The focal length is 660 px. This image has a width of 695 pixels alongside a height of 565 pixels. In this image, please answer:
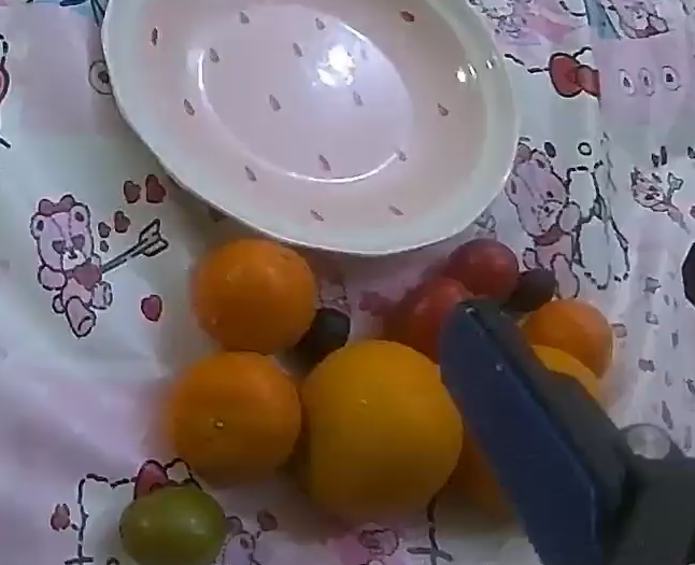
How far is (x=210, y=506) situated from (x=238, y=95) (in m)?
0.179

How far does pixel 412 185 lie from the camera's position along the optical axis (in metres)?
0.298

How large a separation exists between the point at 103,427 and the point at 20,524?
0.143 feet

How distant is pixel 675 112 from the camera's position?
393 mm

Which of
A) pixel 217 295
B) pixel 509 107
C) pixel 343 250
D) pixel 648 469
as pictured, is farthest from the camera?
pixel 509 107

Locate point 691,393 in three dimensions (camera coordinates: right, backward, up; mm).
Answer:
(174, -300, -65)

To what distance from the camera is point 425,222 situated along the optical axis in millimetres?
275

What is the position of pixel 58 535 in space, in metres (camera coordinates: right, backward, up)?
(-0.084, -0.188, -0.086)

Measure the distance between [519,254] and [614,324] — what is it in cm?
6.4

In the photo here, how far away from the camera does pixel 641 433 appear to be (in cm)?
8.4

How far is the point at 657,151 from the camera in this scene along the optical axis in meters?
0.382

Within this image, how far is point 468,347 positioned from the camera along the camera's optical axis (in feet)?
0.363

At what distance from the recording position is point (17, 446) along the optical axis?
0.191 metres

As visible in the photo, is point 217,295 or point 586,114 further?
point 586,114

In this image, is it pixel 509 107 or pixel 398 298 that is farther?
pixel 509 107

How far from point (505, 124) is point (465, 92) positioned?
29 millimetres

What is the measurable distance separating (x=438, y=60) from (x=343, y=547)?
23.6 cm

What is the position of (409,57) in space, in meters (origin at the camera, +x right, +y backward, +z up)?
(0.035, -0.332, 0.114)

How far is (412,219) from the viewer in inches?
11.00

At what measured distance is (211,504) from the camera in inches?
7.89

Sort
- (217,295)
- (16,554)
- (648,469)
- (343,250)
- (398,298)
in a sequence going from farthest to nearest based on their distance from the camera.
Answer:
1. (398,298)
2. (343,250)
3. (217,295)
4. (16,554)
5. (648,469)

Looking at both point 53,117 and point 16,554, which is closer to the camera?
point 16,554

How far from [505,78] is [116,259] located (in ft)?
0.687
